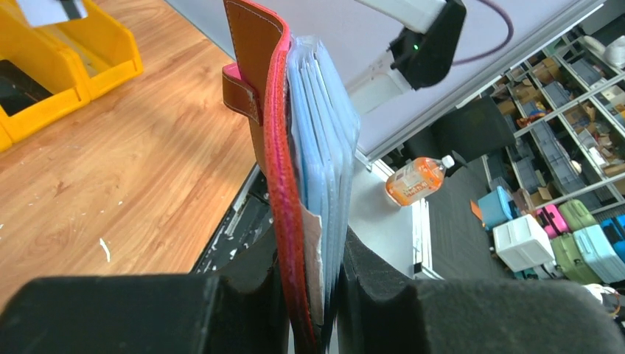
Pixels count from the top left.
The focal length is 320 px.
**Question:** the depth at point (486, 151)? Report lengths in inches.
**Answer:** 95.5 in

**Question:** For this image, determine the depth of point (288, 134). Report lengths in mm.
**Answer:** 71 mm

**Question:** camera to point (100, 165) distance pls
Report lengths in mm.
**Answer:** 462 mm

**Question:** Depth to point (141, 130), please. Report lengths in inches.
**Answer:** 21.0 in

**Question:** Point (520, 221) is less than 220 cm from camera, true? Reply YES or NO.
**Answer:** NO

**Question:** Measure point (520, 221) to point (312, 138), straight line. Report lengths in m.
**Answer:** 4.041 m

